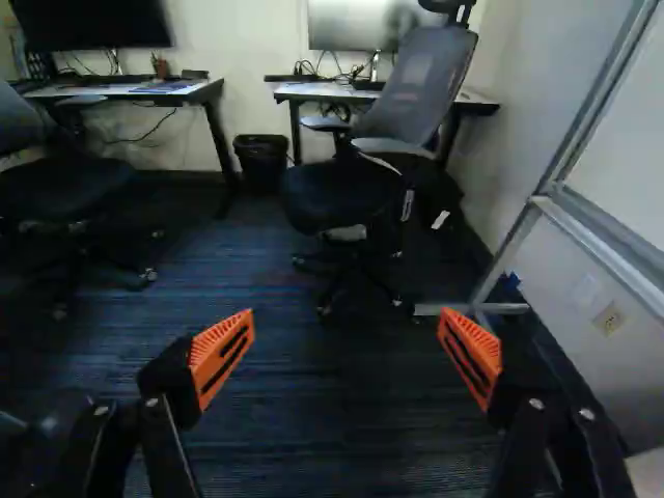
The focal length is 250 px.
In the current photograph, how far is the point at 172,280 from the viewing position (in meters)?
1.292

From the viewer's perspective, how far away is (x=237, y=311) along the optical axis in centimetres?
116.9

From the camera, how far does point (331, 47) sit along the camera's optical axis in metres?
1.419

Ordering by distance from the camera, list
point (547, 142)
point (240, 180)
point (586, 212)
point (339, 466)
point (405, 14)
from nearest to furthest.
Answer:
point (586, 212) < point (339, 466) < point (547, 142) < point (405, 14) < point (240, 180)

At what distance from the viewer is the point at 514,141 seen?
125.7 centimetres

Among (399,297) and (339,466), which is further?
(399,297)

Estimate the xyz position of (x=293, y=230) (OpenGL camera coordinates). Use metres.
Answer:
(-0.320, 0.187, -1.652)

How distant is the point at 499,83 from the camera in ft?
4.409

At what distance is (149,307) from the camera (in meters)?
1.163

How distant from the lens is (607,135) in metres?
0.788

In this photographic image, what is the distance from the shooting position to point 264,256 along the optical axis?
1.455m

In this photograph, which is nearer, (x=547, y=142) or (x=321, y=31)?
(x=547, y=142)

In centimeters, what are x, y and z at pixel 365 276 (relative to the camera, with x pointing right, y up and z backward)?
(13.6, -9.8, -136.5)

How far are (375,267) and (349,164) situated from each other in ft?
1.887

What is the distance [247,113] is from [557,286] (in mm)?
2085

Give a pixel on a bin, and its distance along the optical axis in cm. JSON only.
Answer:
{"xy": [261, 157], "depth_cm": 173.8}

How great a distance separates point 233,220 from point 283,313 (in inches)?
34.91

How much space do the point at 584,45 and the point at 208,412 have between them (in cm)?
192.7
